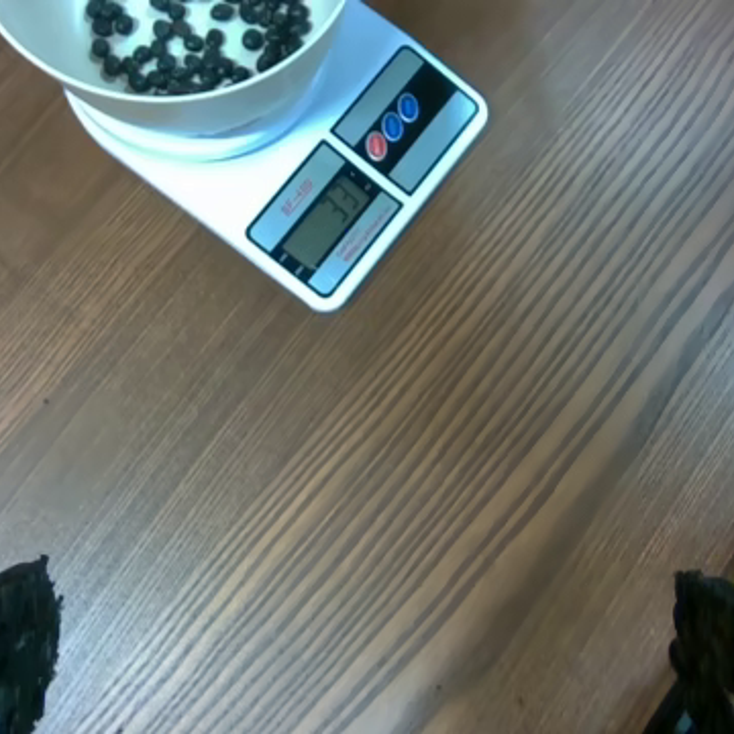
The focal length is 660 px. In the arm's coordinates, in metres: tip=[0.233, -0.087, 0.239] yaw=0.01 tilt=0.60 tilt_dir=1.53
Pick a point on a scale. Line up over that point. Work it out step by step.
Scale: pixel (310, 184)
Going straight down, the gripper lands at: (361, 502)
Gap right in the picture ≈ -0.028 m
Gap up in the picture ≈ 0.164 m
Picture right, in the arm's axes = (cos(yaw), sin(yaw)) = (cos(0.01), sin(0.01)) = (1.000, 0.010)
Picture up, in the arm's axes = (-sin(yaw), cos(yaw)) = (-0.010, 1.000)
Move = gap right · picture right + gap up · picture up = -0.028 · (1.000, 0.010) + 0.164 · (-0.010, 1.000) = (-0.030, 0.164) m
Target = tip + move = (0.233, -0.087) + (-0.030, 0.164) = (0.203, 0.077) m
Distance to move = √((-0.030)² + 0.164²) = 0.167 m
Already lined up (within 0.02 m)? 0.167 ≥ 0.02, so no
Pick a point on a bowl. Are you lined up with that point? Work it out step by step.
Bowl: pixel (198, 113)
Going straight down, the gripper lands at: (361, 502)
Gap right in the picture ≈ -0.069 m
Gap up in the picture ≈ 0.163 m
Picture right, in the arm's axes = (cos(yaw), sin(yaw)) = (cos(0.01), sin(0.01)) = (1.000, 0.010)
Picture up, in the arm's axes = (-sin(yaw), cos(yaw)) = (-0.010, 1.000)
Move = gap right · picture right + gap up · picture up = -0.069 · (1.000, 0.010) + 0.163 · (-0.010, 1.000) = (-0.071, 0.162) m
Target = tip + move = (0.233, -0.087) + (-0.071, 0.162) = (0.162, 0.075) m
Distance to move = √((-0.071)² + 0.162²) = 0.177 m
Lined up (within 0.02 m)? 0.177 ≥ 0.02, so no
